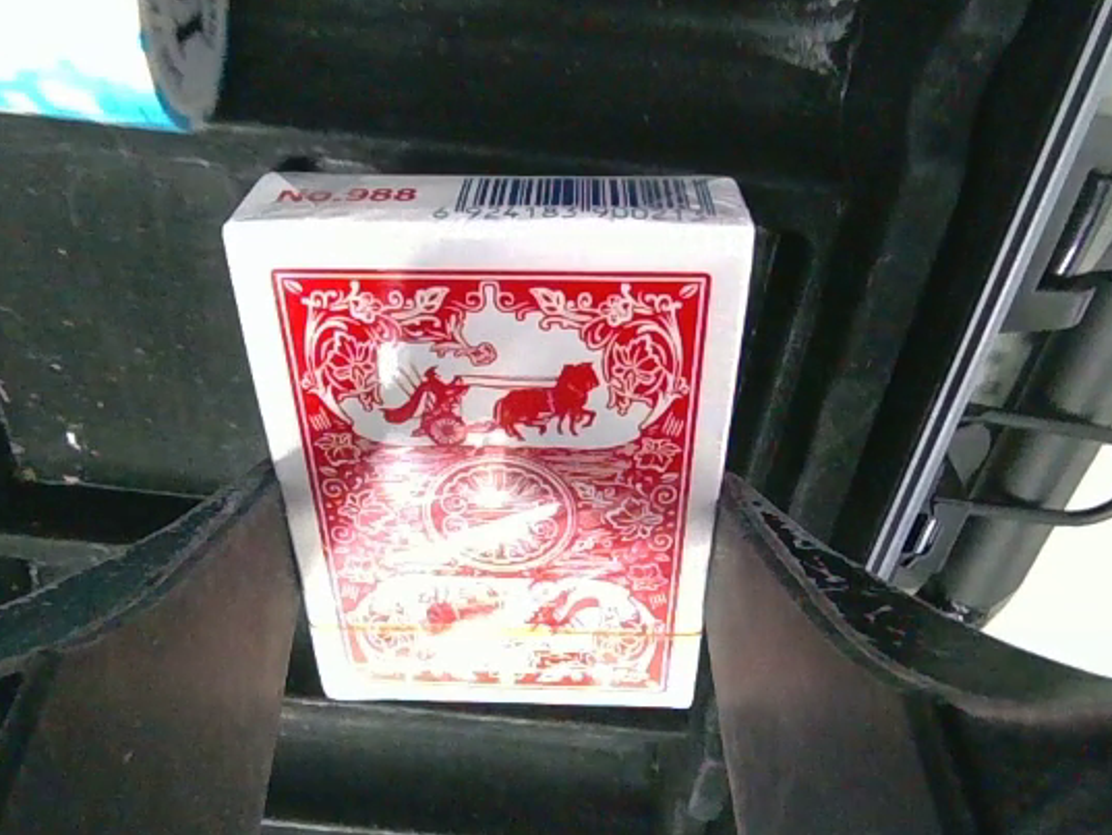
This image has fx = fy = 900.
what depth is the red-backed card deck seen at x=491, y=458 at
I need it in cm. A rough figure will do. 13
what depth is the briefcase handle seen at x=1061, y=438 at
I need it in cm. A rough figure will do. 18
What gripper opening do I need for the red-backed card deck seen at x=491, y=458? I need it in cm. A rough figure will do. 6
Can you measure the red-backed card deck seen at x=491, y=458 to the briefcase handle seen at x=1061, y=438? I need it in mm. 129
